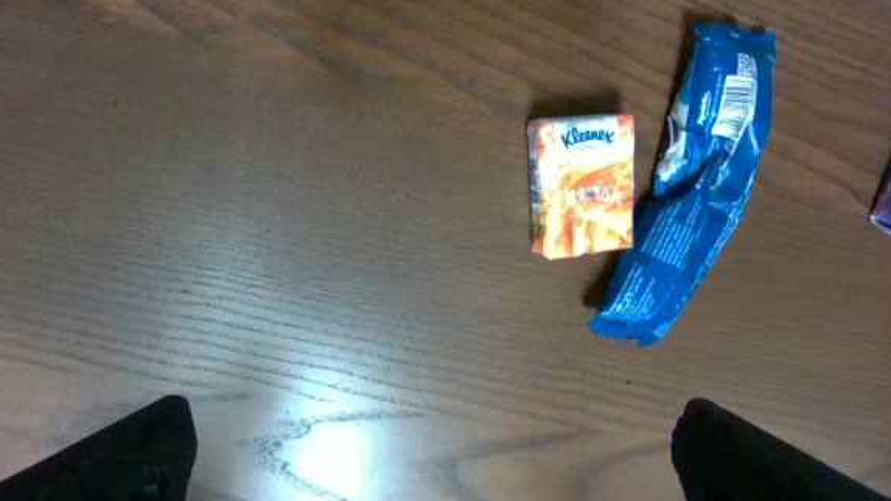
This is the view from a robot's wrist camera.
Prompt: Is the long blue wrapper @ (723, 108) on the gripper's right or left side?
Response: Right

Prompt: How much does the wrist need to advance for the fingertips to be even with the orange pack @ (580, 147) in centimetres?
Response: 18.5cm

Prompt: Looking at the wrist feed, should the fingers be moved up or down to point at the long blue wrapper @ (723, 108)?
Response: Up

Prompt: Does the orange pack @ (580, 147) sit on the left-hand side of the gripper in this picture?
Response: No

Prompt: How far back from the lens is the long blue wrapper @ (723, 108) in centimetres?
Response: 26.7cm

